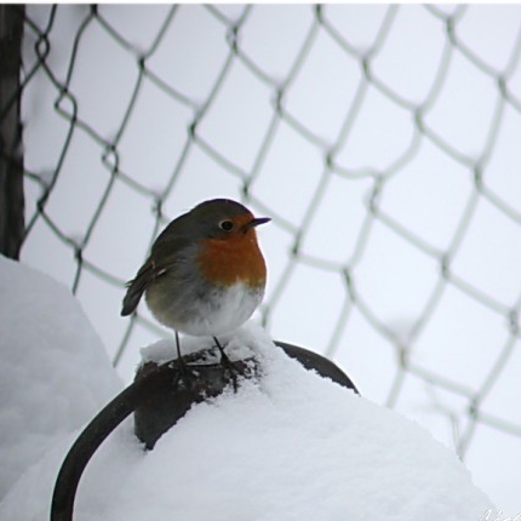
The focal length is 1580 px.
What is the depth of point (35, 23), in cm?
112.1
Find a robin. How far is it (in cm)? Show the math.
Position in the image: (202, 273)
Endpoints: (167, 326), (246, 209)
Apparent span = √((246 − 167)² + (326 − 209)²) = 141 px
Actual span ≈ 9.8 cm
Depth = focal length × actual span ÷ apparent span = 1580 × 9.8 ÷ 141 = 109.8 cm
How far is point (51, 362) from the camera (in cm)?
105.6
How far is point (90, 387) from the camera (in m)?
1.068
